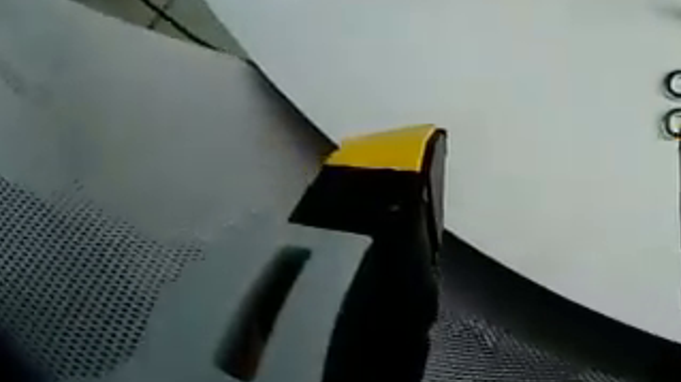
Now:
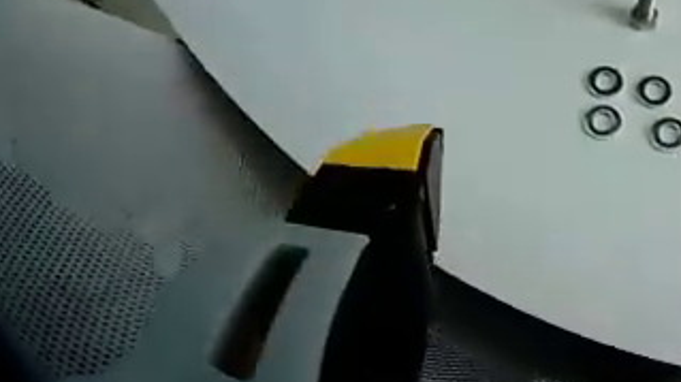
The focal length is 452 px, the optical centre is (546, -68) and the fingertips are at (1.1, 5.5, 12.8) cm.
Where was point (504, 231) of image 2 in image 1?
[578, 234]
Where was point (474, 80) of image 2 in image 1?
[548, 88]
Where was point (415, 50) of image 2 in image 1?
[487, 61]
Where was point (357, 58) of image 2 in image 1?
[430, 72]
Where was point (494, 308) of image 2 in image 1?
[566, 308]
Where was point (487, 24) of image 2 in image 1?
[560, 33]
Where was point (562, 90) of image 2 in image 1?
[636, 95]
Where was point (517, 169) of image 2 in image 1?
[591, 174]
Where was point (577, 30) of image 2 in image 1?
[649, 36]
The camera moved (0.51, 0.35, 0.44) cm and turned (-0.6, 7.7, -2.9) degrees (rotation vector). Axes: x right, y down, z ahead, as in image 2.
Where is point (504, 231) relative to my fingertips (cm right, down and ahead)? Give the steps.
In image 1: (578, 234)
Lens distortion: too large to triangulate
Depth by eye ~ 18.6 cm
Right of the camera ~ -2.0 cm
Down from the camera ~ 14.7 cm
From the fingertips = (right, down, depth) - fingertips = (-2.0, 14.7, 18.6) - (1.1, 5.5, 12.8) = (-3.1, 9.2, 5.8) cm
Would closing now pinch that exact spot? no
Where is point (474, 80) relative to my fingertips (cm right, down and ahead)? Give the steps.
In image 1: (548, 88)
Lens distortion: small
Without the rotation = (548, 88) rotated by (0.6, -7.7, 2.9) degrees = (479, 83)
Disparity in x = 479 - 474 = 5 px, too small to triangulate
Depth by eye ~ 24.8 cm
Right of the camera ~ -4.1 cm
Down from the camera ~ 8.5 cm
From the fingertips = (right, down, depth) - fingertips = (-4.1, 8.5, 24.8) - (1.1, 5.5, 12.8) = (-5.2, 3.0, 12.0) cm
Would closing now pinch that exact spot? no
